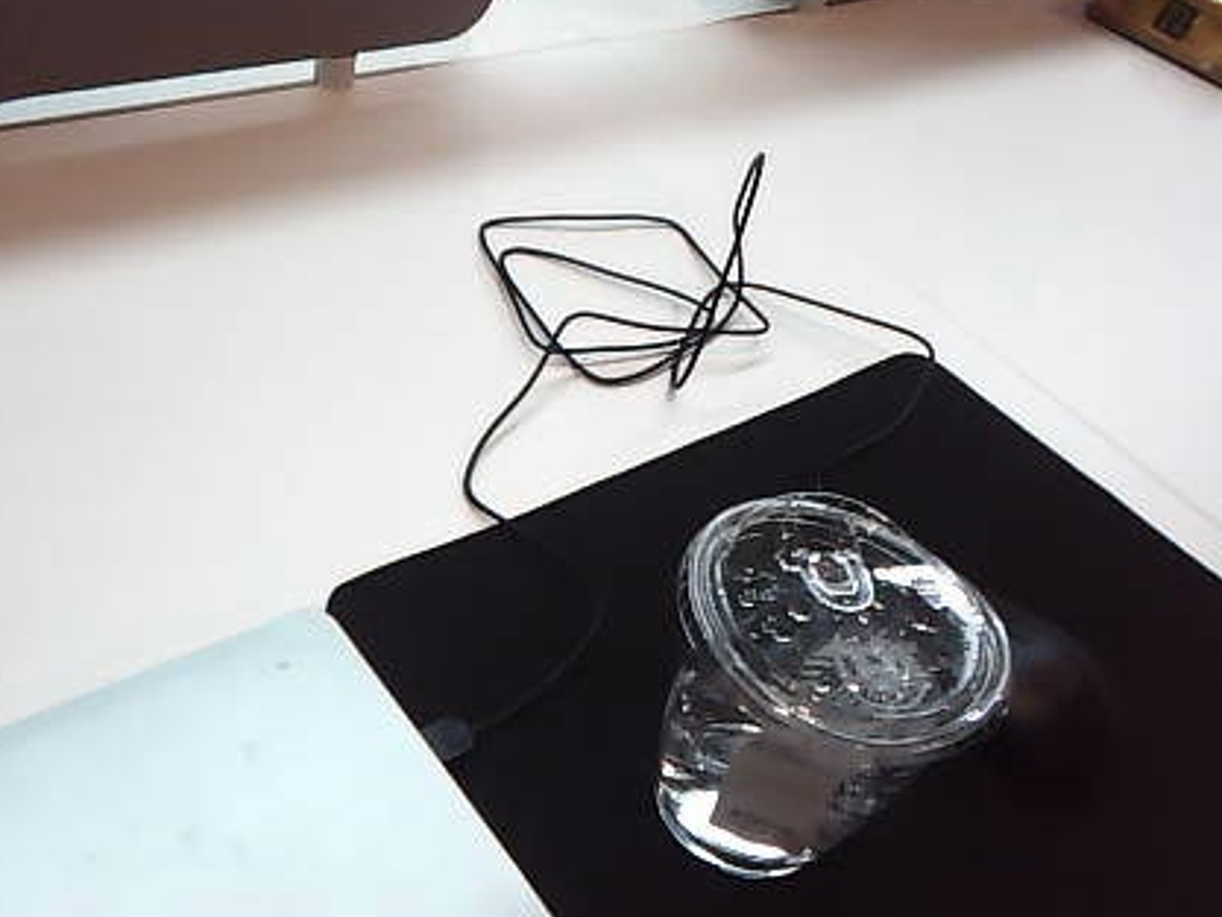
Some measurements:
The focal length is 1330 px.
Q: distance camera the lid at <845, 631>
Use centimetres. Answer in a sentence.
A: The lid at <845, 631> appears at a camera distance of 38.5 centimetres.
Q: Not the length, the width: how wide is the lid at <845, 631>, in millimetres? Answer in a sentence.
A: The lid at <845, 631> has a width of 94 millimetres.
